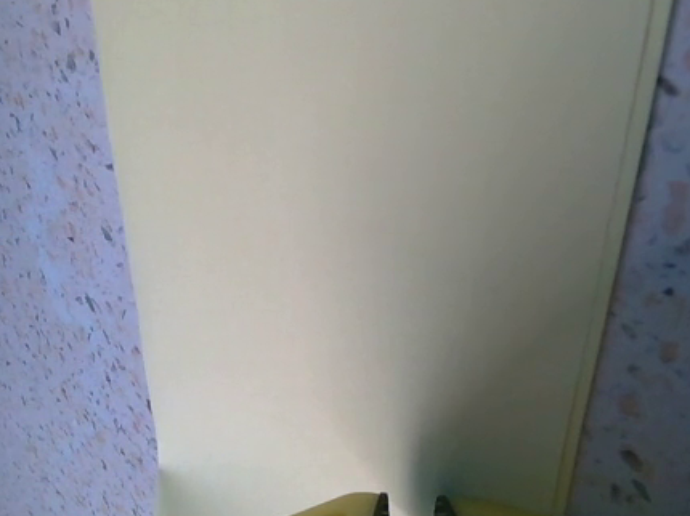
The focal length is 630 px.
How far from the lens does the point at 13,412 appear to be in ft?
0.816

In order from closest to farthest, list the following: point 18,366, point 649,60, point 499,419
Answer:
point 649,60, point 499,419, point 18,366

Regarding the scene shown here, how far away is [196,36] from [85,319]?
94 millimetres

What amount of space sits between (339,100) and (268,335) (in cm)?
4.4

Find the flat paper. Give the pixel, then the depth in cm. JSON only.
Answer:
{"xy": [377, 188], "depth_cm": 8.1}

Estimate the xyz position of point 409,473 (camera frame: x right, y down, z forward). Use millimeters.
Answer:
(10, 32, 92)

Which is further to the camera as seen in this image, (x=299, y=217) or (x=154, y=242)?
(x=154, y=242)

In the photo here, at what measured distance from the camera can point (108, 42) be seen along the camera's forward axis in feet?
0.385

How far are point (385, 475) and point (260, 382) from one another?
1.18 inches

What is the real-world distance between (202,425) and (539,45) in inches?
4.17

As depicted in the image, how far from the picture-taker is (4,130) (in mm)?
166

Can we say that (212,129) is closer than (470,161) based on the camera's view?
No

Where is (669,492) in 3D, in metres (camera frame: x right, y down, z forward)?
(0.035, 0.025, 0.063)

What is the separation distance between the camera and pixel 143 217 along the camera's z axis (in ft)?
0.416

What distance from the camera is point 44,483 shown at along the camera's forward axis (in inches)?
9.82

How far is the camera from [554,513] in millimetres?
75

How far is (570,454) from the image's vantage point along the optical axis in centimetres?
7.1

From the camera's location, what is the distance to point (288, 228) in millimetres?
96
